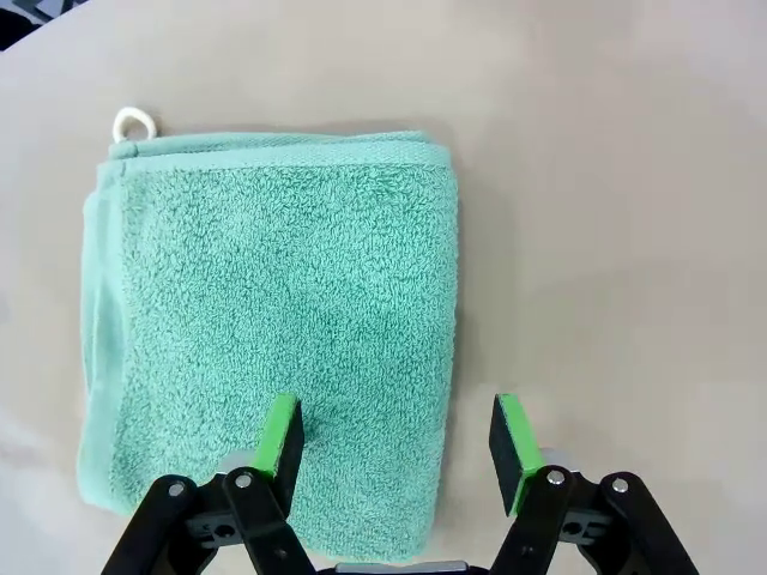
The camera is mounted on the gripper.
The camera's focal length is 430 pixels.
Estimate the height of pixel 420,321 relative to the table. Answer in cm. 1.8 cm.
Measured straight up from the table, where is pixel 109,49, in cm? 0.0 cm.
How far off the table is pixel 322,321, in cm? 1.6 cm.
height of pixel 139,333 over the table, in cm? 1.7 cm.
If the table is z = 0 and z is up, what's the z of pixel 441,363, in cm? 1.6 cm.
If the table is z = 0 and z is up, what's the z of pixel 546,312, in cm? 0.0 cm.
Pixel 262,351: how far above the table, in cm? 1.7 cm.
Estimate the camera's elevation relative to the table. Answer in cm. 16.6 cm.
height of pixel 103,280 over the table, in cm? 1.7 cm.
